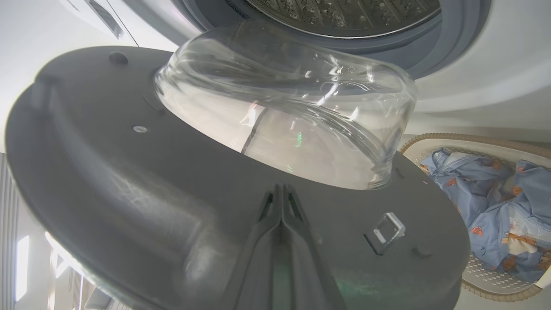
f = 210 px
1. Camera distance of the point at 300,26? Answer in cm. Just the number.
36.6
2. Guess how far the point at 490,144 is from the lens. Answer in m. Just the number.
0.328
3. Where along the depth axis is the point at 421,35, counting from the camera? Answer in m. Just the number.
0.331
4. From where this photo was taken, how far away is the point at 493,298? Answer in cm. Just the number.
29.9
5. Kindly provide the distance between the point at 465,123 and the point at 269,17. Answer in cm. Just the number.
35.4
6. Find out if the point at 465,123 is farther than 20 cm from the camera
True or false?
True
